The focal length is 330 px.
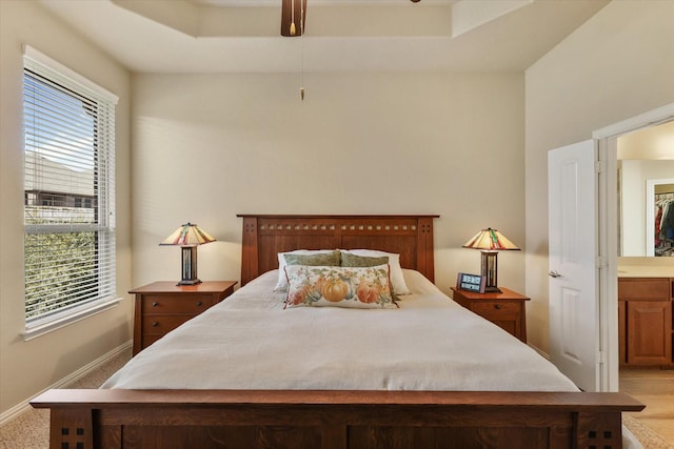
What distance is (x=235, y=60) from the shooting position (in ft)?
10.3

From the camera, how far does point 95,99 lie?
3.01 m

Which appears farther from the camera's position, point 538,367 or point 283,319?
point 283,319

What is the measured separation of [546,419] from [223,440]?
1162 mm

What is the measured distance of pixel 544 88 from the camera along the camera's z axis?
10.1ft

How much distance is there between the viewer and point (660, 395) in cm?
252

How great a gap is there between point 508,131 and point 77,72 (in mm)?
3986

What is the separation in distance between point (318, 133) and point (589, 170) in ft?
7.60

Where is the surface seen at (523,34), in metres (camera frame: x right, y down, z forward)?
(1.54, -1.57, 2.70)

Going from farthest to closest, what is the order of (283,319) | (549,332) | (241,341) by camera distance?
(549,332) → (283,319) → (241,341)

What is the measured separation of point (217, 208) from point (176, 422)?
246 centimetres

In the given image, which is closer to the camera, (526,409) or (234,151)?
(526,409)

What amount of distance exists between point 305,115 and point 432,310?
2.28 metres

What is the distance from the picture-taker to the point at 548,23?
2.57 m

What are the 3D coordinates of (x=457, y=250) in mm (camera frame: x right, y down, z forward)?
(1236, 270, 3371)

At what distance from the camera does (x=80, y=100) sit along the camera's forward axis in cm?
285

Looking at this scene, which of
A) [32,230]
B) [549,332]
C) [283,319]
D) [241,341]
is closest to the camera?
[241,341]

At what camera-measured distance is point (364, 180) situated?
3350 mm

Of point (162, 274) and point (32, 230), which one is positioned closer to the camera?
point (32, 230)

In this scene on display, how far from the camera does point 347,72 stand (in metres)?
3.33

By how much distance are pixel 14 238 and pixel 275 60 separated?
8.10ft

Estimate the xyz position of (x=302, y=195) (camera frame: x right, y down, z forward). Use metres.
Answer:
(-0.35, -0.30, 3.36)

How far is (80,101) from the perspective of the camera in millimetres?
2854
